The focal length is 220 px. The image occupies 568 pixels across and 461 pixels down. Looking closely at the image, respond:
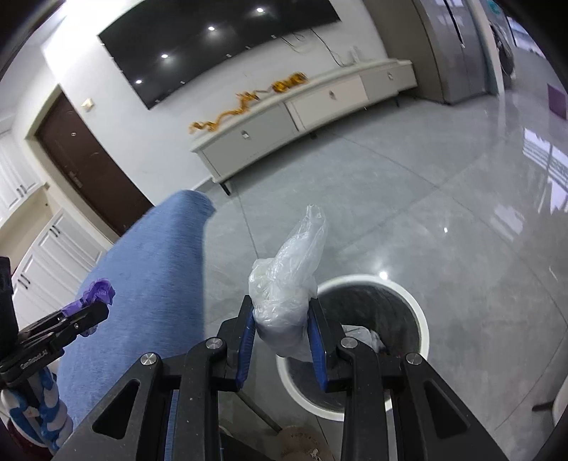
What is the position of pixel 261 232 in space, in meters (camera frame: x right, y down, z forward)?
(-0.088, -0.066, 1.014)

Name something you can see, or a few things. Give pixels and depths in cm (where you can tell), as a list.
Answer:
- crumpled clear plastic bag (287, 283)
- purple wad (95, 292): 14.3 cm
- brown door (88, 159)

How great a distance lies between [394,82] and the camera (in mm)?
1140

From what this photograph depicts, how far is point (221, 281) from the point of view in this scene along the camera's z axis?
92.9 centimetres

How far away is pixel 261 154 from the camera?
131.3cm

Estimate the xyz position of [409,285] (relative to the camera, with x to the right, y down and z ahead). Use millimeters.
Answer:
(382, 115, 558)

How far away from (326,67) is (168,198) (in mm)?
1605

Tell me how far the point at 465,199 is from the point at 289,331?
910 mm

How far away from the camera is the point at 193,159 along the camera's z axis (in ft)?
4.81

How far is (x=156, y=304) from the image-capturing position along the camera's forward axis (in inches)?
9.02

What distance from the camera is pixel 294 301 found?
4.34 inches

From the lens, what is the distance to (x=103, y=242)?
6.375ft

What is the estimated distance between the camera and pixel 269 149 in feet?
4.28

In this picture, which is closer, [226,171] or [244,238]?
[244,238]

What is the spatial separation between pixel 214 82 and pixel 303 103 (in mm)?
639

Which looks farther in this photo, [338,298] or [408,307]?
[338,298]

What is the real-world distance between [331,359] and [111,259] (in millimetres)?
594
